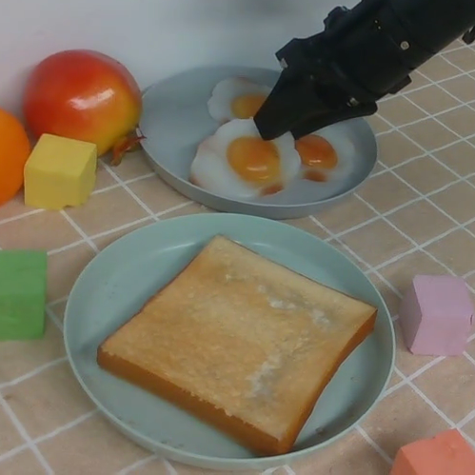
<question>Of the green cube located at (12,278) and the egg located at (245,167), how many sit further left in the photo than the egg located at (245,167): one or none? Answer in JSON.</question>
<answer>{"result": "one"}</answer>
<question>Moving leftward in the image from the green cube located at (12,278), is the gripper heading away from or toward the egg located at (245,167)? Answer in JSON.</question>
<answer>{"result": "away from"}</answer>
